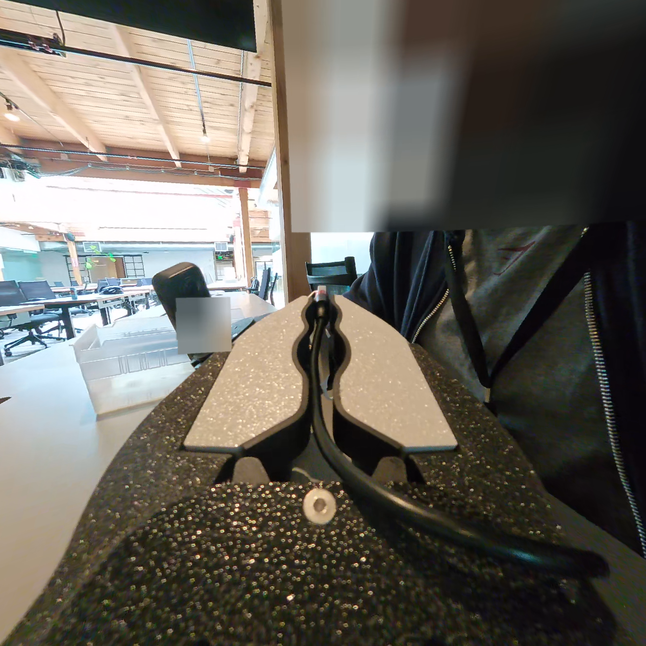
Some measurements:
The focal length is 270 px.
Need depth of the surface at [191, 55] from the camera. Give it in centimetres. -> Roughly 308.0cm from the viewpoint.
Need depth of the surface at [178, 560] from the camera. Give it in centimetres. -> Roughly 4.2cm from the viewpoint.
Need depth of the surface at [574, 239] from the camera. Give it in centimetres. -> Roughly 20.9cm from the viewpoint.
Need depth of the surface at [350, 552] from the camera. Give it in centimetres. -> Roughly 4.3cm from the viewpoint.
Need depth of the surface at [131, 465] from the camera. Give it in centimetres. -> Roughly 5.9cm from the viewpoint.
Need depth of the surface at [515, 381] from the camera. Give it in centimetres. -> Roughly 25.4cm from the viewpoint.
